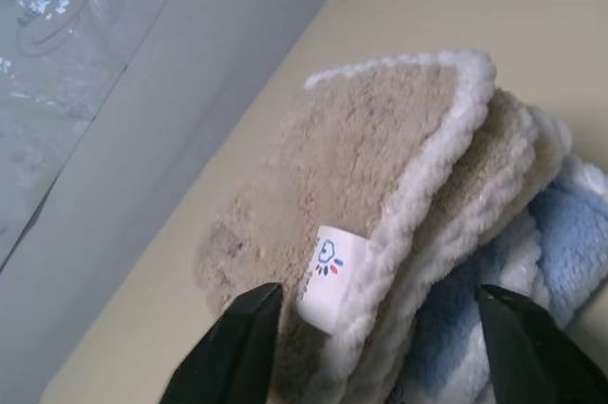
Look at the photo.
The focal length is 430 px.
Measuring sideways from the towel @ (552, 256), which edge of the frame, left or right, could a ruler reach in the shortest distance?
right
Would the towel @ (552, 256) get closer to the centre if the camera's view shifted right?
yes
